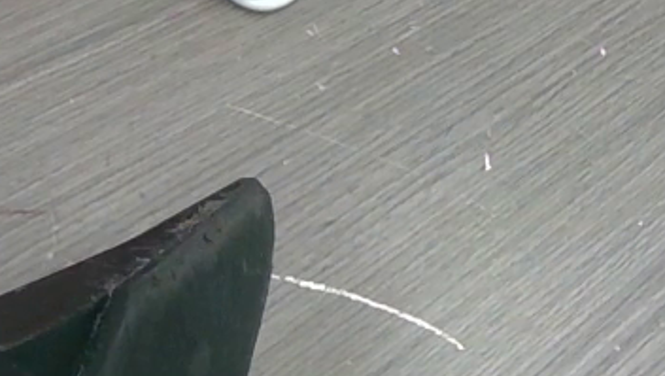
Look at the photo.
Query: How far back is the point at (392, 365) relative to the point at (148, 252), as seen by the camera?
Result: 0.185 m
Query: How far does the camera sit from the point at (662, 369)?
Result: 0.316 m
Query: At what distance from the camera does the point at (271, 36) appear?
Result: 0.319 m
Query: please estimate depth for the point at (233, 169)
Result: 0.306 m
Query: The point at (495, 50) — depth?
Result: 0.335 m
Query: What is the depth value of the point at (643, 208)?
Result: 0.330 m
